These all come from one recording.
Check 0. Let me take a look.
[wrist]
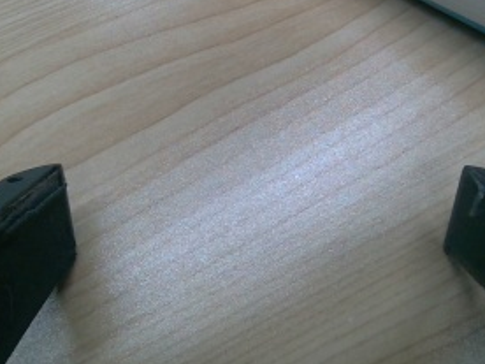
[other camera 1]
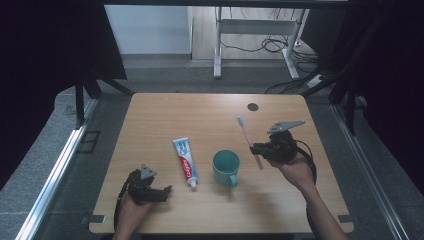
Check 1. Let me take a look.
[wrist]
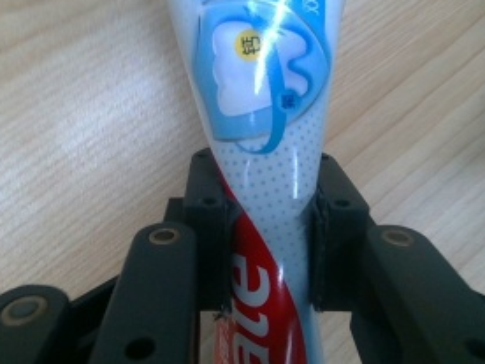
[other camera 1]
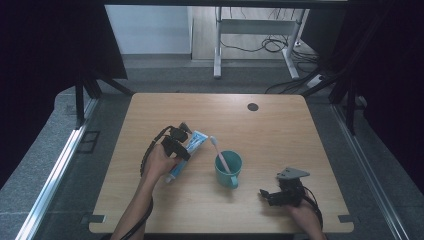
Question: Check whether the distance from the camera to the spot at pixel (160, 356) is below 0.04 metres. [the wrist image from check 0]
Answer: no

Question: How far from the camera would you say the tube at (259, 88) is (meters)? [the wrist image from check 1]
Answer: 0.078 metres

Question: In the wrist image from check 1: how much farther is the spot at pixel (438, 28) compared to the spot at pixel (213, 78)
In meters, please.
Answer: 0.072 metres

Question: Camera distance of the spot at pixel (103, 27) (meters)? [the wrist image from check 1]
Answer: 0.130 metres

